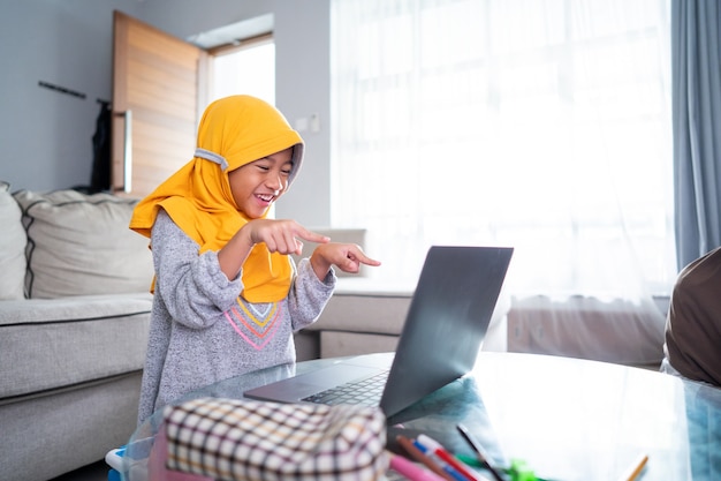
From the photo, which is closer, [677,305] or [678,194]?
[677,305]

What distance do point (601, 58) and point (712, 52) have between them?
48cm

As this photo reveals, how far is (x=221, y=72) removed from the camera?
4.35m

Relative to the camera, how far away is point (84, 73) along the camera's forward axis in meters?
3.73

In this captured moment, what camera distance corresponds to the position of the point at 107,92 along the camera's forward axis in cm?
389

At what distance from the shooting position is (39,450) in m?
1.16

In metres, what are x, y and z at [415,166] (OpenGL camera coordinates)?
(0.34, 0.46, -3.07)

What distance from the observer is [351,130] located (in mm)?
3316

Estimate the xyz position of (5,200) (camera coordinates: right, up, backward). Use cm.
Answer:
(-124, 14, -171)

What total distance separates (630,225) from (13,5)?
408 centimetres

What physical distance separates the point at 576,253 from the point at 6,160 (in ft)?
11.8

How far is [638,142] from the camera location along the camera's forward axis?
2.52m

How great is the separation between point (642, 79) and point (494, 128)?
76 centimetres

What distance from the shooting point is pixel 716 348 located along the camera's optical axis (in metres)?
1.09

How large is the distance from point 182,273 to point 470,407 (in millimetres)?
464

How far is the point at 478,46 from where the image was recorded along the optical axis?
290 centimetres

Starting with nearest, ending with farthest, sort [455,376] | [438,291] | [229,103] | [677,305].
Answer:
[438,291] → [455,376] → [229,103] → [677,305]

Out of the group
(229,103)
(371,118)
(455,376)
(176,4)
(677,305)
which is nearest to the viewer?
(455,376)

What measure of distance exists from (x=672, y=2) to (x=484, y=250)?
2644 millimetres

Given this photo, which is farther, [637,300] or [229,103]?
[637,300]

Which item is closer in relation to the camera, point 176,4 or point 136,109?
point 136,109

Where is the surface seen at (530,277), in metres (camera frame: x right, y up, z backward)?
(0.94, -0.20, -2.71)

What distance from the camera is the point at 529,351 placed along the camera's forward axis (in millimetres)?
2730
